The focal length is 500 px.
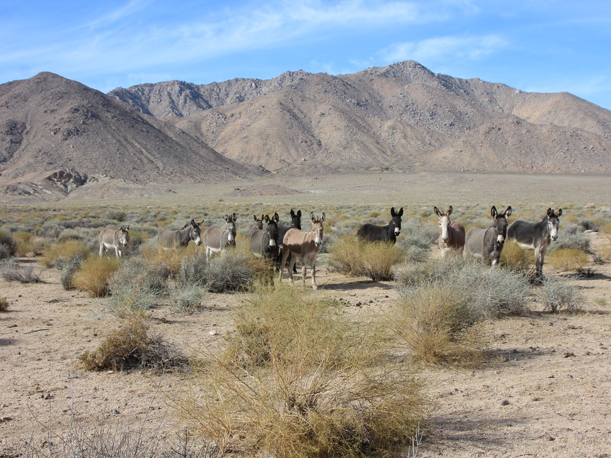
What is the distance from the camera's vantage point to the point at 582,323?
8.90 metres

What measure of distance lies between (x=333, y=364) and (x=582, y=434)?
2428mm

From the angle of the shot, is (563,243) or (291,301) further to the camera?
(563,243)

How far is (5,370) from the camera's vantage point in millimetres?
6655

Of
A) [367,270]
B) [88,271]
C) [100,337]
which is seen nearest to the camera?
[100,337]

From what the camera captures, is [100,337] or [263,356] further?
[100,337]

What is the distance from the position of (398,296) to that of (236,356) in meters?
6.08

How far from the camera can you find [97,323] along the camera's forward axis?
29.7ft

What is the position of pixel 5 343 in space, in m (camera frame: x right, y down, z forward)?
(-4.80, 1.82, 7.89)

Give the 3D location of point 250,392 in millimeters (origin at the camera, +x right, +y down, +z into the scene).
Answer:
(-463, 1373, 4173)

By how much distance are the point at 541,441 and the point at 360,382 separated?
1.78m

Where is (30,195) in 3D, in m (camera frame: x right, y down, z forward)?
(-40.61, -5.00, 73.21)

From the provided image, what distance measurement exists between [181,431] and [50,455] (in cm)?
135

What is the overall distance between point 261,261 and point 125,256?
15.2 ft

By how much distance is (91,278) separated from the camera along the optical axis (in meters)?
11.5

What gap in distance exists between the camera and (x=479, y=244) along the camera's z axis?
1277cm

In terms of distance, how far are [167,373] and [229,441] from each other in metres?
3.05

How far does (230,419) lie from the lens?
3.94m

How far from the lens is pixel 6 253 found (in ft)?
55.8

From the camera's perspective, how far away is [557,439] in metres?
4.56

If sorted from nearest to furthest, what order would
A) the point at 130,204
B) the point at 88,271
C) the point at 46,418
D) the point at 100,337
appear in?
the point at 46,418
the point at 100,337
the point at 88,271
the point at 130,204

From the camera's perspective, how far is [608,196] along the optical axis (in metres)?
63.5

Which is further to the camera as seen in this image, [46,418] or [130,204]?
[130,204]
